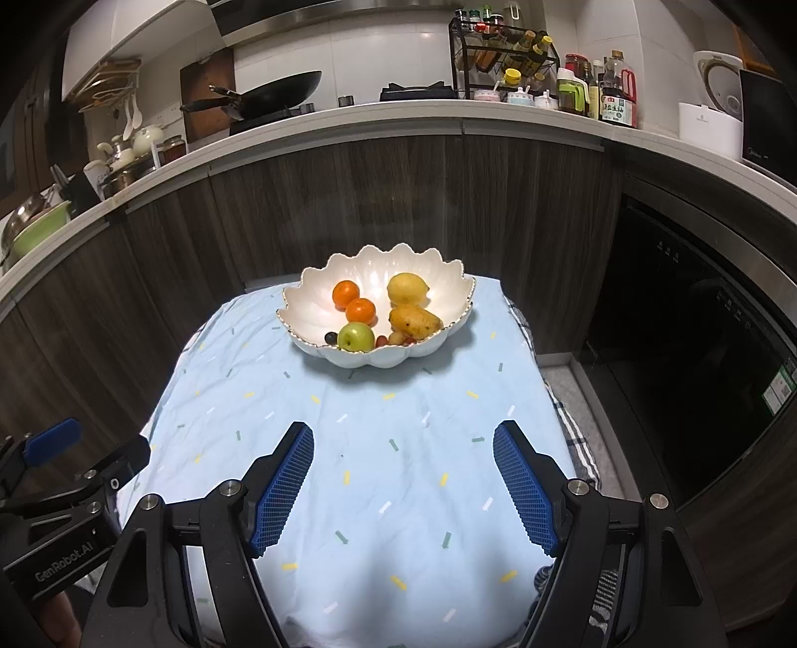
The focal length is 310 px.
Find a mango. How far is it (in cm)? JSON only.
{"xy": [414, 321], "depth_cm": 41.1}
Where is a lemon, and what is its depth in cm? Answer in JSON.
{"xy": [408, 288], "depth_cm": 45.7}
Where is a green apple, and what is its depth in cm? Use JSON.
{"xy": [355, 336], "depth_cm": 38.3}
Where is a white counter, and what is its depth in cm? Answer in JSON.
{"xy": [398, 112], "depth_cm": 48.0}
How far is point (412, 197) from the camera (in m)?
0.623
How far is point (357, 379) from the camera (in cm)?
39.0
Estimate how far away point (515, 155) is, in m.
0.548
